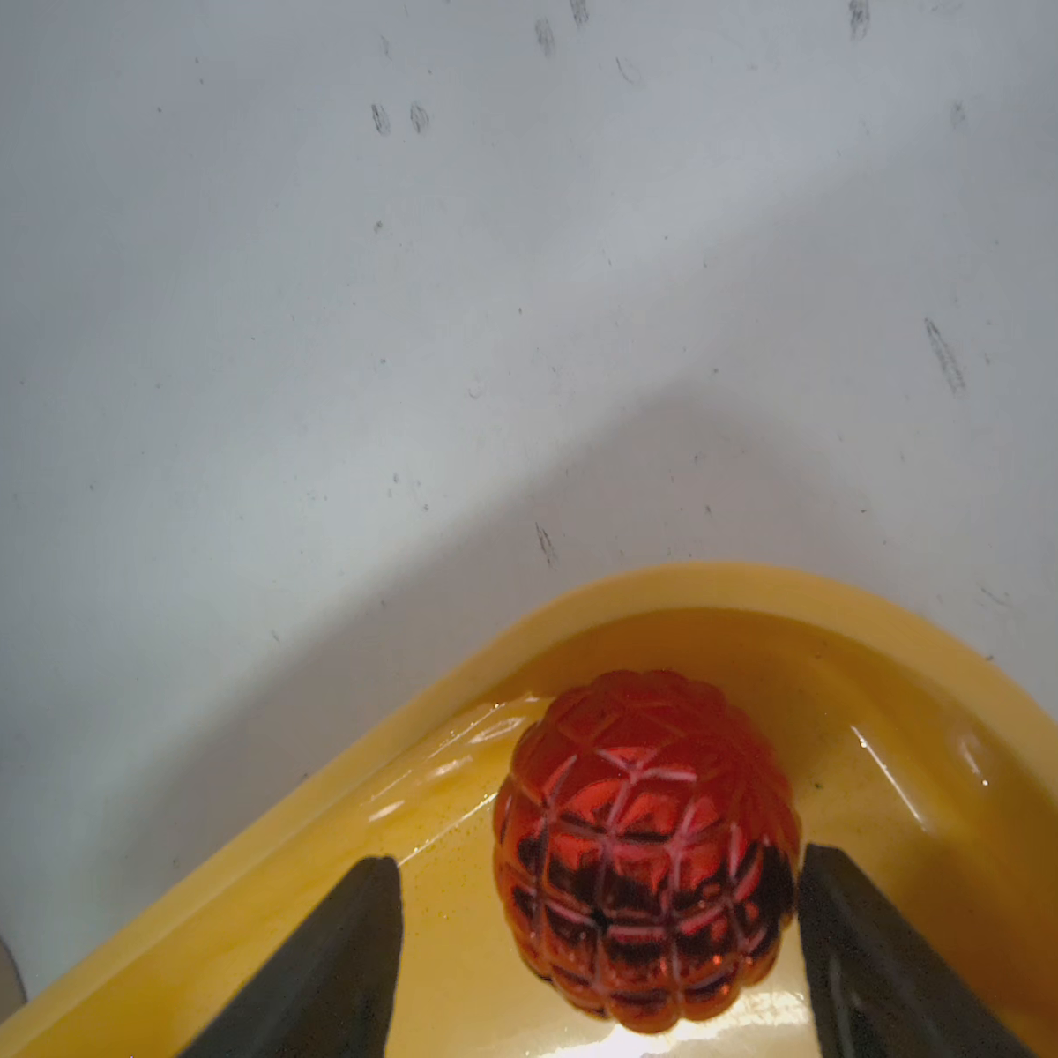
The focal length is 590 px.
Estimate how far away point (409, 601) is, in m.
0.160
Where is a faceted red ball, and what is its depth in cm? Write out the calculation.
Location: (645, 817)
Endpoints: (495, 852), (799, 852)
Apparent size = 799 − 495 = 304 px
Actual size ≈ 4.8 cm
Distance = focal length × actual size / apparent size = 590 × 4.8 / 304 = 9.3 cm
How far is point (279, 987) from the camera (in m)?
0.067
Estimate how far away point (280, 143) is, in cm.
18.1
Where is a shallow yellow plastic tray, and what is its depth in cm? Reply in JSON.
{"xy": [934, 769], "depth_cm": 12.4}
